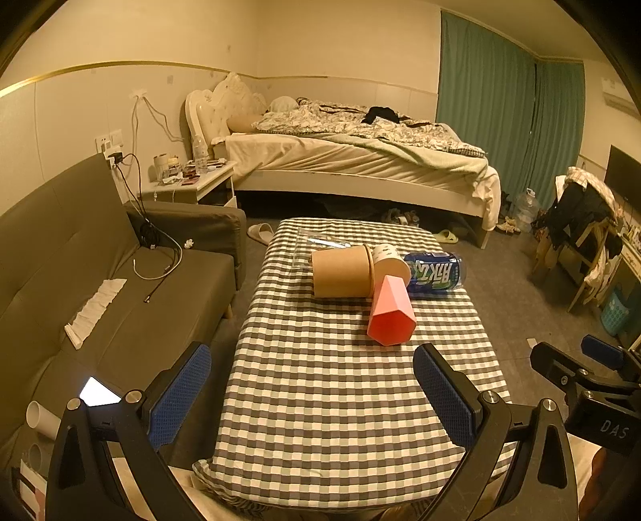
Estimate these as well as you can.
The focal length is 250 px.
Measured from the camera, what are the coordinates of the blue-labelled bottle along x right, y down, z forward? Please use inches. [8.4, -0.2, 14.9]
